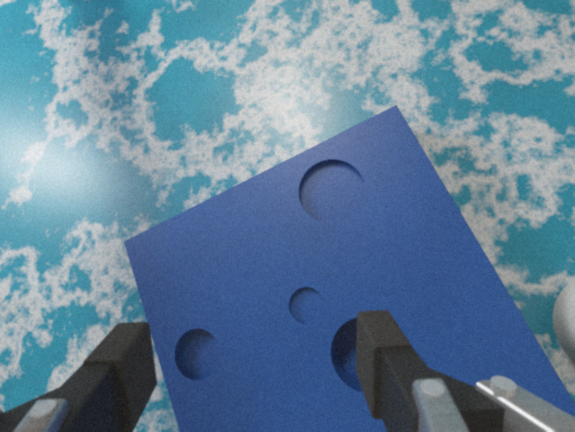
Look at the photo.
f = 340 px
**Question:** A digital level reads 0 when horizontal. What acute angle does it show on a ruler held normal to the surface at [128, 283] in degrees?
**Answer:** 90

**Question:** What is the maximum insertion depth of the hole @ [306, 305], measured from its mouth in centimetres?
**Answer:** 0.3

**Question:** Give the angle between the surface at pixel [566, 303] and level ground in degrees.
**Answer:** 89

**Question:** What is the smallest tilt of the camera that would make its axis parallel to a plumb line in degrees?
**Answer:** 17

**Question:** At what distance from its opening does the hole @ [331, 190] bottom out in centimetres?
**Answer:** 0.5

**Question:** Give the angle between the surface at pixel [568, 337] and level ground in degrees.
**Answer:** 89

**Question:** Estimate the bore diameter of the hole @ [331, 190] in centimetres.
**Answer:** 3.7

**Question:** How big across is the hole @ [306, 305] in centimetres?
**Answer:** 1.9

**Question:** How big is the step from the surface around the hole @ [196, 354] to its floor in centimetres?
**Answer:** 0.7

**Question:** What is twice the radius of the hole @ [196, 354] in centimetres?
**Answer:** 2.7

